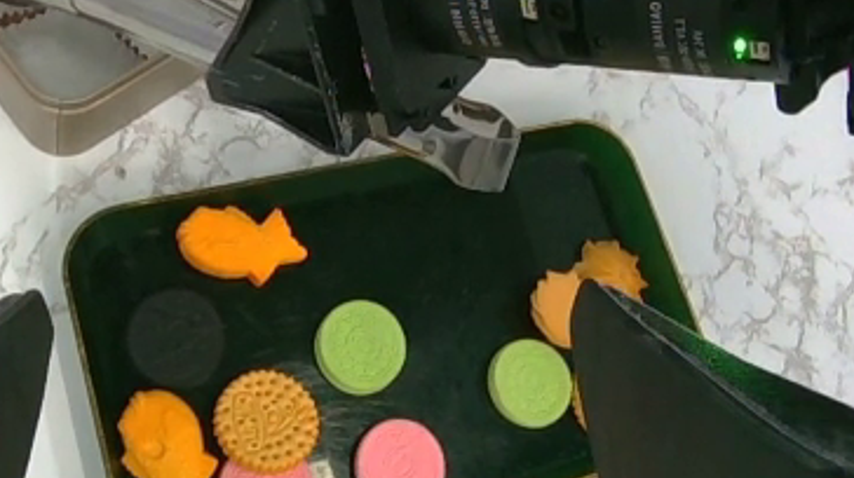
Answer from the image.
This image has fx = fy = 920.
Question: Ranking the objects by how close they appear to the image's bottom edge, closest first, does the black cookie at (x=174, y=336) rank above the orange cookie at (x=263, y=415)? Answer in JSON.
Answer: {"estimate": "no"}

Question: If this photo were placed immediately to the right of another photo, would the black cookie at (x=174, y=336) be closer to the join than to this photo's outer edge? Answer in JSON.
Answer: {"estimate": "yes"}

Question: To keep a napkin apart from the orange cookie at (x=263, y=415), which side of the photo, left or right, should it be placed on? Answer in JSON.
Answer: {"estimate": "right"}

